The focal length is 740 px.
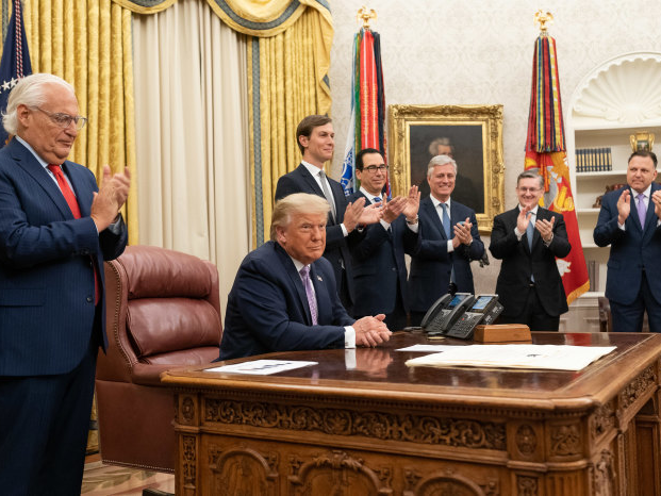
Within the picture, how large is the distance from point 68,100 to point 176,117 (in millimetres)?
3001

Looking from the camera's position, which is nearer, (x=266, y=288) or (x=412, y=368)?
(x=412, y=368)

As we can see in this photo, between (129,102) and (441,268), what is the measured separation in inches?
94.5

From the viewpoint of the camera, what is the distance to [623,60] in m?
6.29

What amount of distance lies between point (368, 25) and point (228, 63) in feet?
4.30

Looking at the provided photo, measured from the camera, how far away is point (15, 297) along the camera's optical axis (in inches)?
89.9

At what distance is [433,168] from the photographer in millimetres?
4860

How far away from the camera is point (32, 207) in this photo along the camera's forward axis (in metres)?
2.36

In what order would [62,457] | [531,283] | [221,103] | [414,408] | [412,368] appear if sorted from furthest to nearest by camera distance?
[221,103] > [531,283] > [62,457] > [412,368] > [414,408]

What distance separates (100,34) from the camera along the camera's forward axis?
4.96 meters

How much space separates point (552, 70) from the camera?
6.08m

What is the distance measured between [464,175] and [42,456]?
482 centimetres

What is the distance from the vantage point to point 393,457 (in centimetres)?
164

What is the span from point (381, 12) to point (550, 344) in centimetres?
469

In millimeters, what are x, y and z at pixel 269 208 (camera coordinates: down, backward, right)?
(-322, -5934, -489)

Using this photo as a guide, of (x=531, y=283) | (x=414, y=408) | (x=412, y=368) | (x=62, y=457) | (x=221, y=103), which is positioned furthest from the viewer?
(x=221, y=103)

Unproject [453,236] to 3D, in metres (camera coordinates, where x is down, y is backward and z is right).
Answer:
(-0.07, -4.86, 0.81)

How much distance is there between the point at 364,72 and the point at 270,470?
4.70 meters

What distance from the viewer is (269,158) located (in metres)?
5.94

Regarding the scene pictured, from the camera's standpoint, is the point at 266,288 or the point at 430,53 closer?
the point at 266,288

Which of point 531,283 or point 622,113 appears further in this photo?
point 622,113

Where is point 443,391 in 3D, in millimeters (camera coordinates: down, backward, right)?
(306, -1577, 241)

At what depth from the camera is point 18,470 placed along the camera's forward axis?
7.33ft
